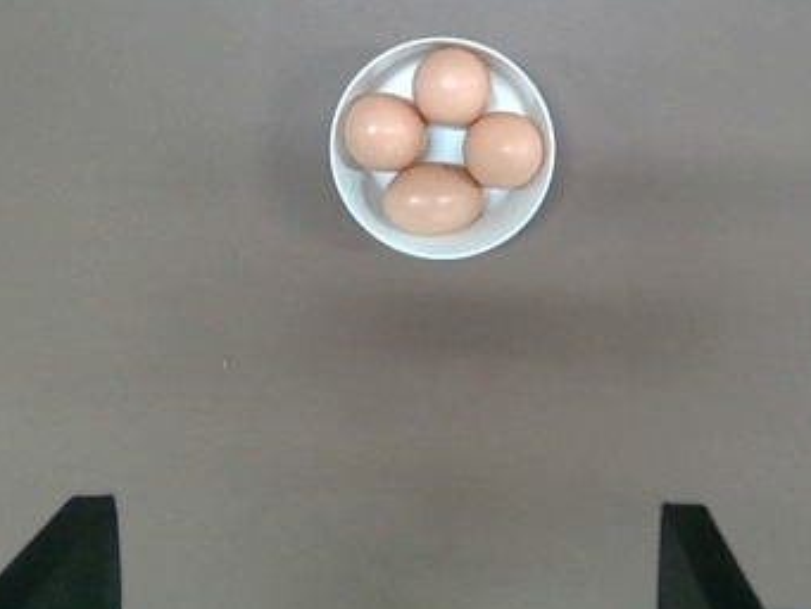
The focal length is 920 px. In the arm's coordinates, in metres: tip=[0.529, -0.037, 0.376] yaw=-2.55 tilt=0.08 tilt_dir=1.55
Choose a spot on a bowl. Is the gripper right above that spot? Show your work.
Bowl: pixel (445, 148)
Spot straight below the gripper: (459, 186)
Offset right in the picture ≈ -0.009 m
Offset up in the picture ≈ 0.016 m
Picture right, in the arm's axes = (cos(yaw), sin(yaw)) = (cos(-2.55), sin(-2.55)) = (-0.830, -0.558)
Picture up, in the arm's axes = (-sin(yaw), cos(yaw)) = (0.558, -0.830)
Move = offset right · picture right + offset up · picture up = -0.009 · (-0.830, -0.558) + 0.016 · (0.558, -0.830) = (0.016, -0.008) m
Goal = tip + move = (0.529, -0.037) + (0.016, -0.008) = (0.545, -0.045) m
Distance to move = √(0.016² + (-0.008)²) = 0.018 m
Lined up (within 0.02 m)? 0.018 < 0.02, so yes
